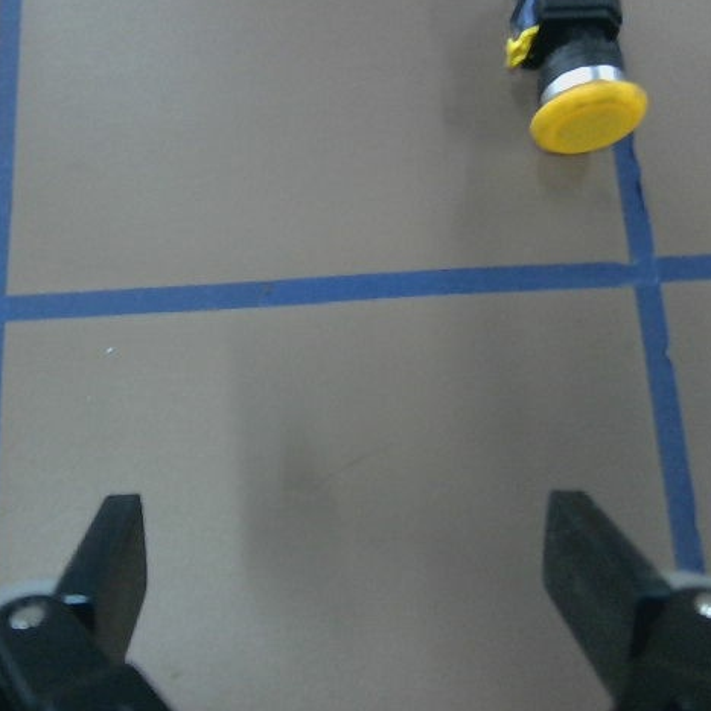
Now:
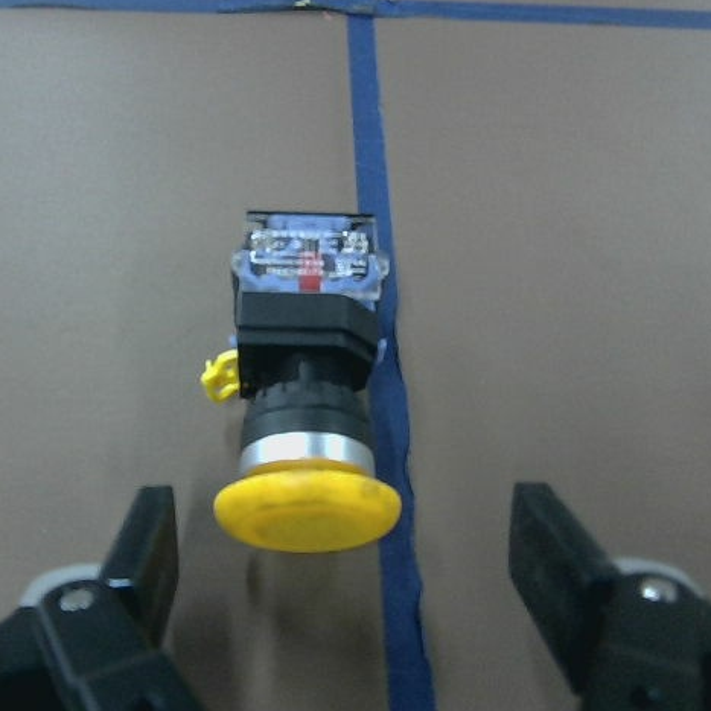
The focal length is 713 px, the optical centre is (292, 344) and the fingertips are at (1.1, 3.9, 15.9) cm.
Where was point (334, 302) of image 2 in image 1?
out of view
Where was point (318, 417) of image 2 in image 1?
[594, 57]
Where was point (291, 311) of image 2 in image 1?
out of view
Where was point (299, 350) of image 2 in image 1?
[577, 22]
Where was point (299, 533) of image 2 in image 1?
[584, 131]
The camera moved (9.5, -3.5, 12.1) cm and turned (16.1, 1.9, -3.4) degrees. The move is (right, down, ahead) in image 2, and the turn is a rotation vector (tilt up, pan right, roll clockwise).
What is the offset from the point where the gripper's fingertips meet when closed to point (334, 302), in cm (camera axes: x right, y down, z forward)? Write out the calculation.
Match in image 1: out of view, so can't triangulate
Depth: about 15.9 cm
Right of the camera = (x - centre x) * depth / focal length = (334 - 292) * 15.9 / 713 = 0.9 cm
Down from the camera = (y - centre y) * depth / focal length = (302 - 344) * 15.9 / 713 = -0.9 cm
From the fingertips = (right, down, depth) - fingertips = (0.9, -0.9, 15.9) - (1.1, 3.9, 15.9) = (-0.2, -4.8, 0.0) cm
Between the fingers? no
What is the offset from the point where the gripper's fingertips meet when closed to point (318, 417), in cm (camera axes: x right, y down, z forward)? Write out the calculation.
Match in image 1: (594, 57)
Lens distortion: small
With the camera's turn undone = (594, 57) rotated by (-16.1, -1.9, 3.4) degrees = (558, 289)
Parallax in x = 558 - 318 = 240 px
Pixels from centre = 558 - 292 = 266 px
Depth = (focal length * move right - pixels from centre * move ahead) / parallax = (713 * 9.5 - 266 * 12.1) / 240 = (6773.5 - 3218.6) / 240 = 3554.9 / 240 = 14.8 cm
Right of the camera = (x - centre x) * depth / focal length = (318 - 292) * 14.8 / 713 = 0.5 cm
Down from the camera = (y - centre y) * depth / focal length = (417 - 344) * 14.8 / 713 = 1.5 cm
From the fingertips = (right, down, depth) - fingertips = (0.5, 1.5, 14.8) - (1.1, 3.9, 15.9) = (-0.6, -2.4, -1.1) cm
Between the fingers? no
